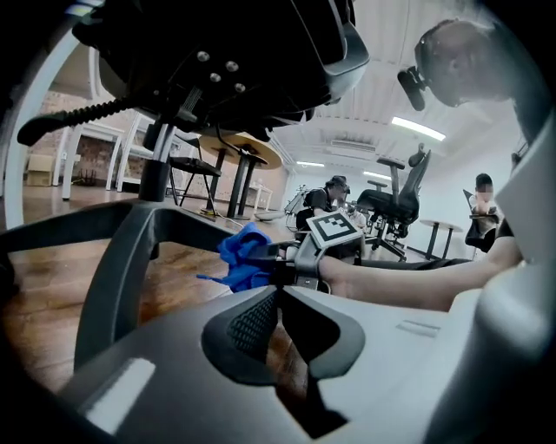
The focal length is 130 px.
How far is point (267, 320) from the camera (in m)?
0.09
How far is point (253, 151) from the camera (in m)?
1.25
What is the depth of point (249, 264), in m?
0.21
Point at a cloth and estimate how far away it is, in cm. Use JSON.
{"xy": [241, 263], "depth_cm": 21.0}
